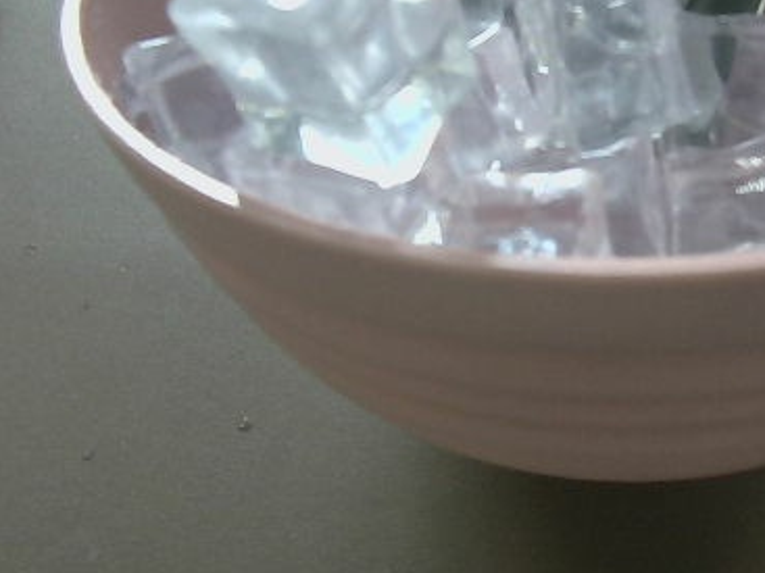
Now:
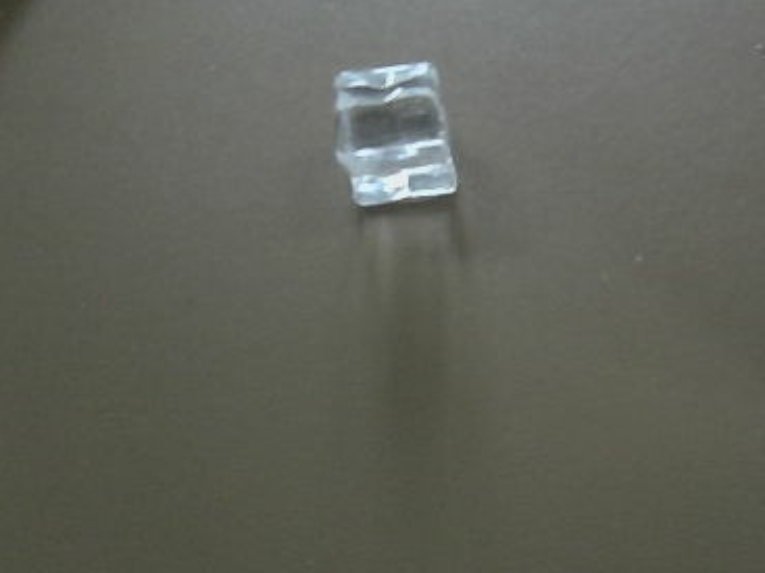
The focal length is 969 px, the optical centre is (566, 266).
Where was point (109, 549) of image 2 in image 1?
out of view
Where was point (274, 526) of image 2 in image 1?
out of view
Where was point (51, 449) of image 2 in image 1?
out of view
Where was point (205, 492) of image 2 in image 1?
out of view
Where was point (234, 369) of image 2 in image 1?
out of view
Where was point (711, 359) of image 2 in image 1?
out of view
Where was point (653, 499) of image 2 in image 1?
out of view
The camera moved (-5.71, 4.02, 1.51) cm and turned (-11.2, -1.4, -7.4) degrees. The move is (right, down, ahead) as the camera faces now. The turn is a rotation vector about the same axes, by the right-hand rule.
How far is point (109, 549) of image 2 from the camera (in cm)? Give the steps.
In image 1: out of view, so can't triangulate
Depth by eye ≈ 17.9 cm
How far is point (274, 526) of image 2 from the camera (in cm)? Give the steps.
In image 1: out of view, so can't triangulate
Depth by eye ≈ 18.0 cm
